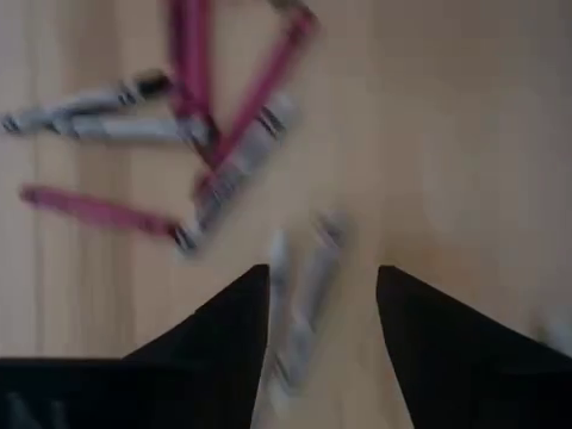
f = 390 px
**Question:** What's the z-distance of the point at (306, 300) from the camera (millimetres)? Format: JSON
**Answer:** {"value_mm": 160}

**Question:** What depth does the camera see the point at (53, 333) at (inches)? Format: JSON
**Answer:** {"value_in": 7.3}

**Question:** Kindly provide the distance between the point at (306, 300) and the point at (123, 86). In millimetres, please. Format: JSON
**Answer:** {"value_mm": 128}

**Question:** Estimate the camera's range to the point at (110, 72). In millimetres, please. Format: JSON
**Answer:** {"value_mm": 182}

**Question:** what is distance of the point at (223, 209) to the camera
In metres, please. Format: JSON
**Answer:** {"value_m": 0.165}

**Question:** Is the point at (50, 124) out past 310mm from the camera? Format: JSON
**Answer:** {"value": false}

